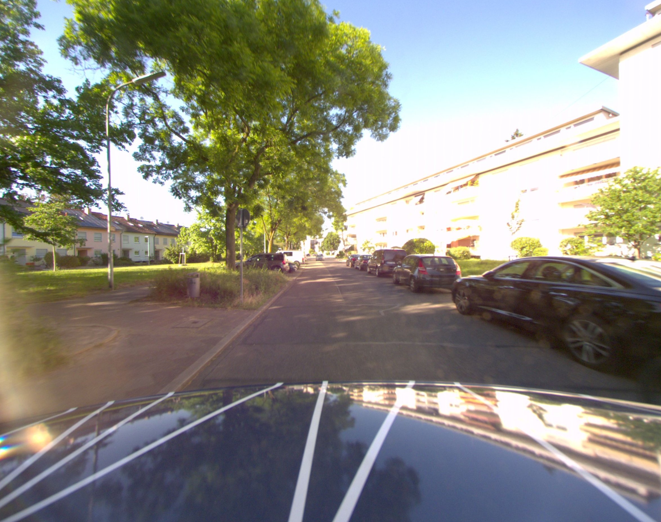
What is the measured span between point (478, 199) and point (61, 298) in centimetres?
4118

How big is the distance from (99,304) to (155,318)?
344 cm

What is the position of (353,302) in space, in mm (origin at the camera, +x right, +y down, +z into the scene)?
(786, 1445, 9020)

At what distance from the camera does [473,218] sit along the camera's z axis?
34.9 metres

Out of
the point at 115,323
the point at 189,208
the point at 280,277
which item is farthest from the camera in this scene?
the point at 280,277

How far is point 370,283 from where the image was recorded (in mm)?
14541

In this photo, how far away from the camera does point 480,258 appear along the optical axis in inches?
1375

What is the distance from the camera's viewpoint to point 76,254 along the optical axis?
37130 mm

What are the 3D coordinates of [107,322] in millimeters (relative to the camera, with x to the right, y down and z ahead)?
(-5378, 1475, 6111)

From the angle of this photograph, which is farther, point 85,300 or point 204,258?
point 204,258

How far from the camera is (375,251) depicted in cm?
5163

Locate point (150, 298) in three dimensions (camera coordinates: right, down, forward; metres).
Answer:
(-6.17, 1.28, 8.69)

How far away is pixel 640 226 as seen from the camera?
18.1 metres

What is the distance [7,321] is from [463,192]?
40744 millimetres

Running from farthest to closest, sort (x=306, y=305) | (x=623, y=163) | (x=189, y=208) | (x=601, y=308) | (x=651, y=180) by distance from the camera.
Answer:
(x=623, y=163)
(x=651, y=180)
(x=189, y=208)
(x=306, y=305)
(x=601, y=308)

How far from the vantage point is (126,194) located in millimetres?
17401

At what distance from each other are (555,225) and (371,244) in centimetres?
3029

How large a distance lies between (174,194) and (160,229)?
56291 mm

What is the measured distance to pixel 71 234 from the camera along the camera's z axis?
23.5 m

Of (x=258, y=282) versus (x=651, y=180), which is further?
(x=651, y=180)

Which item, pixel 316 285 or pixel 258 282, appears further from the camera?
pixel 316 285

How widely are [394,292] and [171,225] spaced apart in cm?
6894

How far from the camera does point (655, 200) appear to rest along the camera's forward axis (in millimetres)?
19835
